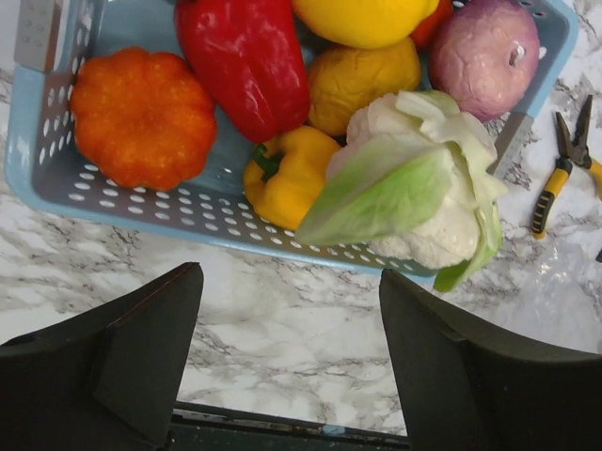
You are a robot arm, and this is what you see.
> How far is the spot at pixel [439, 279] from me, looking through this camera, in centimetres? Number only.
26.1
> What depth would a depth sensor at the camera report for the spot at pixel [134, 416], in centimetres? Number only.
9.2
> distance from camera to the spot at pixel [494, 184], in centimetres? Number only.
20.6
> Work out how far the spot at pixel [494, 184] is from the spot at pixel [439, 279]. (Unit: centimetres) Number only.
8.3
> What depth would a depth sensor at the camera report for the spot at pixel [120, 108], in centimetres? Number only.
19.5
